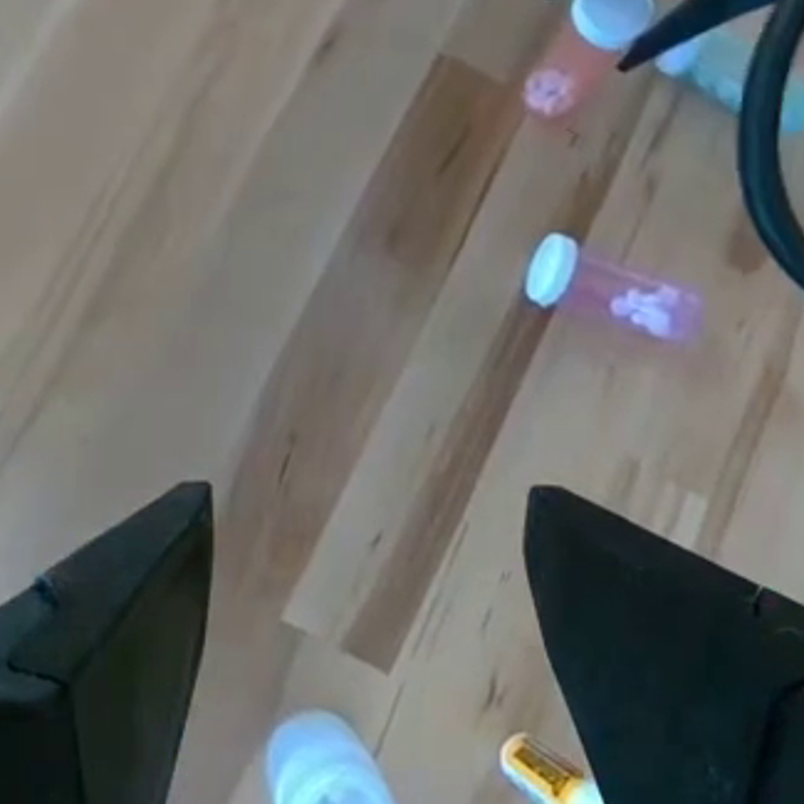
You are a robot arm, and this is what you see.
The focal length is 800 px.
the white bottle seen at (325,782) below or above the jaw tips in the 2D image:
Below.
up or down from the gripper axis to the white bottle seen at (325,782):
Down.
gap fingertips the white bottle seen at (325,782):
14.9 cm.
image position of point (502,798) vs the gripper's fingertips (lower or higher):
Lower.
